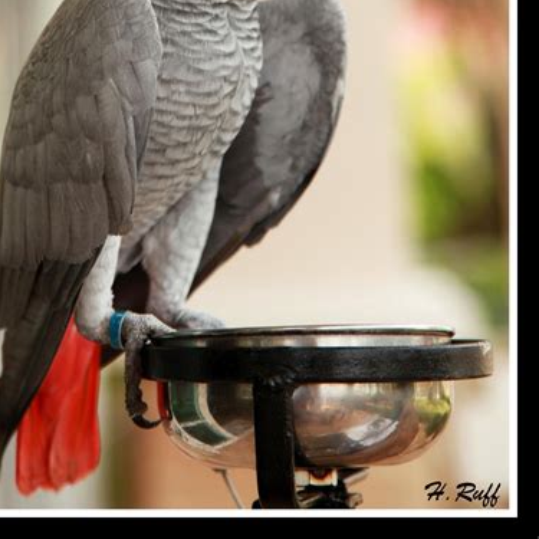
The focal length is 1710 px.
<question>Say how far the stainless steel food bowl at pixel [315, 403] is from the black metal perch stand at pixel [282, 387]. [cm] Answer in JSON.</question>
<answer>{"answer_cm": 1.8}</answer>
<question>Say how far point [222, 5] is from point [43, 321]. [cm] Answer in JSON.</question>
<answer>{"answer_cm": 17.3}</answer>
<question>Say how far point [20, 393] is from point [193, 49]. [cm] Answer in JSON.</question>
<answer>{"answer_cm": 18.0}</answer>
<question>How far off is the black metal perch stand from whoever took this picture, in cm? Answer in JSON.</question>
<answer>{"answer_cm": 70.1}</answer>
